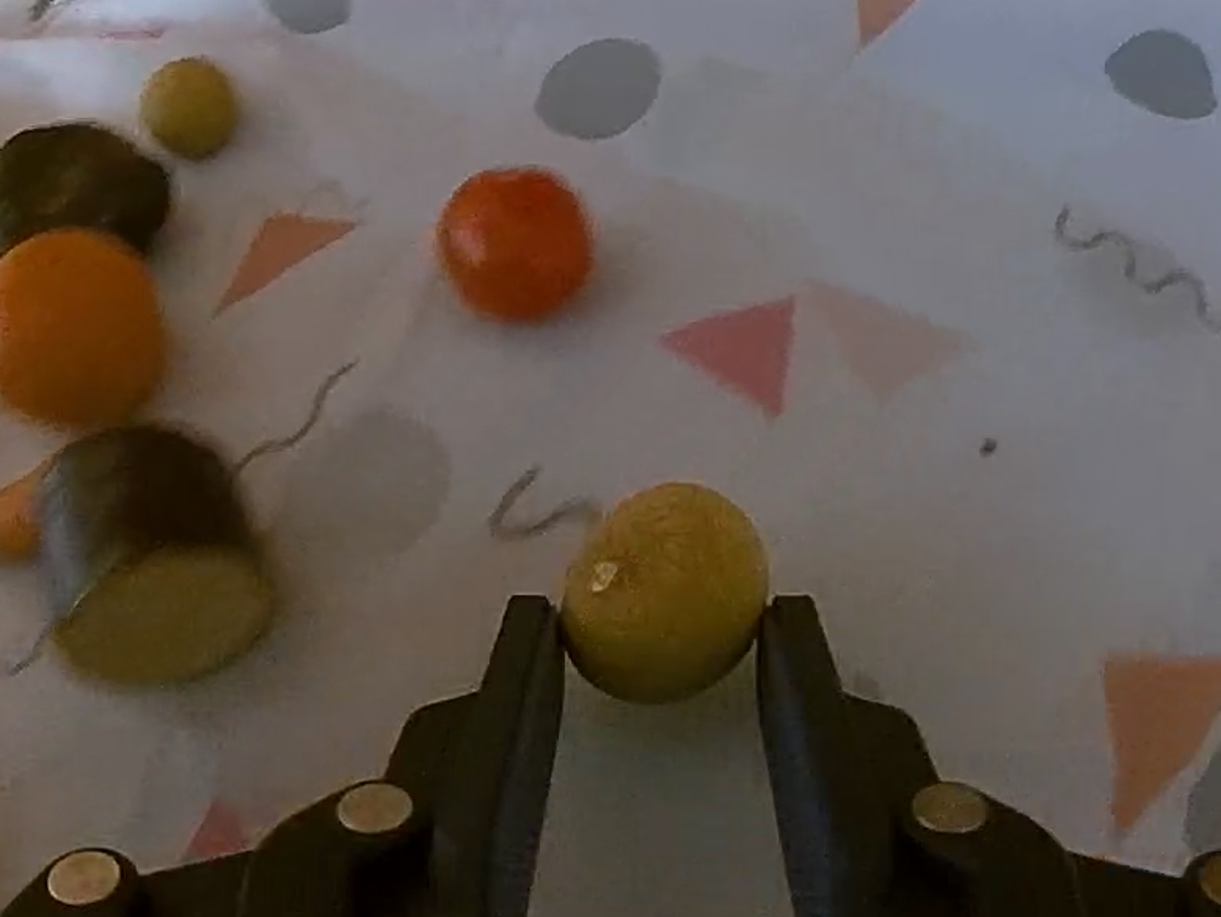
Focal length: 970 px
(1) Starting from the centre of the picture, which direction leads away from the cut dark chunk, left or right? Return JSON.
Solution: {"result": "right"}
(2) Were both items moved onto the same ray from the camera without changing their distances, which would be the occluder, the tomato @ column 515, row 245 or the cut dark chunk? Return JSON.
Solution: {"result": "the cut dark chunk"}
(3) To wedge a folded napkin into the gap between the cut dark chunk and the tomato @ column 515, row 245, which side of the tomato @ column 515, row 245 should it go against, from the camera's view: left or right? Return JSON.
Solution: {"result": "left"}
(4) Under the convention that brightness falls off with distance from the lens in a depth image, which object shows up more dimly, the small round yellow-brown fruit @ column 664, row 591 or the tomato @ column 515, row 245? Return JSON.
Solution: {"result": "the tomato"}
